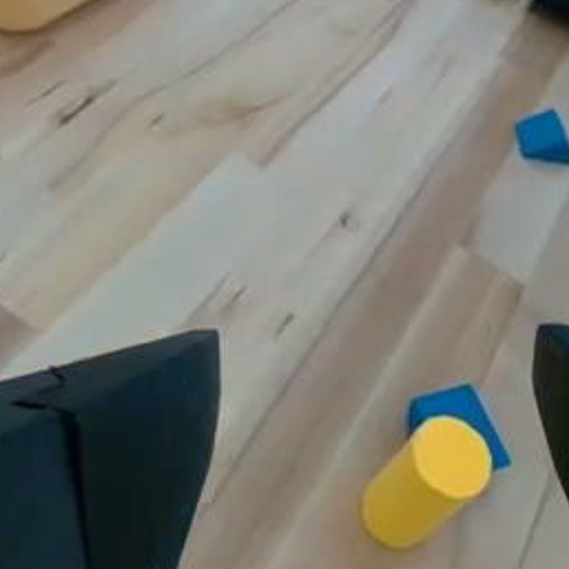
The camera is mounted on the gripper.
Is the yellow block at (432, 479) too wide to grasp if the fingers open to 14 millimetres?
Yep
Which way, right or left, should the yellow block at (432, 479) be shifted to be centred horizontally in the image?
Left
